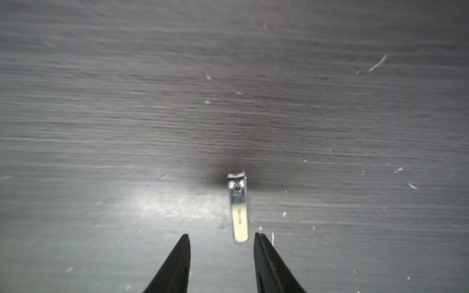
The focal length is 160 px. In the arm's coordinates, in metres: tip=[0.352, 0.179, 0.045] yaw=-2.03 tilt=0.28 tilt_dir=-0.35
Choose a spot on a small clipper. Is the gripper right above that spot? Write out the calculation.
Small clipper: at (237, 179)
Going straight down, the gripper lands at: (231, 210)
Offset right in the image ≈ 0.004 m
Offset up in the image ≈ 0.024 m
Image right, in the arm's axes = (cos(yaw), sin(yaw)) = (cos(-2.03), sin(-2.03)) = (-0.443, -0.896)
Image up, in the arm's axes = (-sin(yaw), cos(yaw)) = (0.896, -0.443)
Move = offset right × image right + offset up × image up = 0.004 × (-0.443, -0.896) + 0.024 × (0.896, -0.443) = (0.020, -0.014) m
Goal = tip + move = (0.352, 0.179) + (0.020, -0.014) = (0.372, 0.165) m
Length of the move = √(0.020² + (-0.014)²) = 0.024 m
Lined up (within 0.02 m)? 0.024 ≥ 0.02, so no
